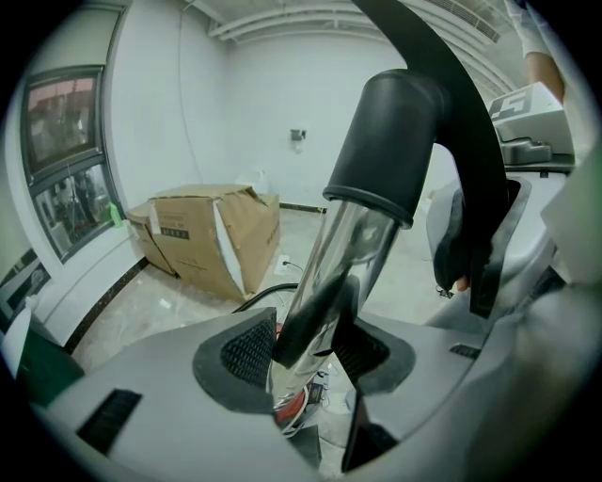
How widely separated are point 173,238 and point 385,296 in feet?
4.430

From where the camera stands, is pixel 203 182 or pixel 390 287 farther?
pixel 203 182

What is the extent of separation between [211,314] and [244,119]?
2123mm

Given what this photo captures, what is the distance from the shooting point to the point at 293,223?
176.4 centimetres

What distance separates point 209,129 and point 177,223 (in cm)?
155.2

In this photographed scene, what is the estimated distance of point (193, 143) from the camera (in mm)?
1155

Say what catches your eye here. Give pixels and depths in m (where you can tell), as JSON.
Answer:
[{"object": "black cuff", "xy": [391, 141]}, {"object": "vacuum wand", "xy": [350, 240], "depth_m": 0.074}, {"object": "curved black handle", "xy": [470, 161]}, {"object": "torn cardboard box", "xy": [212, 236], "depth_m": 0.512}]

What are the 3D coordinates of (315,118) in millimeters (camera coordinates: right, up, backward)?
(150, 1436, -1398)

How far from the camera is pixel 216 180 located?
64.93 inches

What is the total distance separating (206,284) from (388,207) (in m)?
0.985

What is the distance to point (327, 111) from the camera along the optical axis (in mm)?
1337

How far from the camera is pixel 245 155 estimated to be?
67.56 inches

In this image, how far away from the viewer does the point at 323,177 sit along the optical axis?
5.956 feet

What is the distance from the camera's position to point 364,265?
7.4 cm

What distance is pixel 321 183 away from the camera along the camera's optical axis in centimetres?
186.0

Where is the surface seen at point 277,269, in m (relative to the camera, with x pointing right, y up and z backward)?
(-0.196, -0.248, -1.085)

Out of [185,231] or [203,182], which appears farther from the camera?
[203,182]

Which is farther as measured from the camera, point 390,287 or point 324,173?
point 324,173
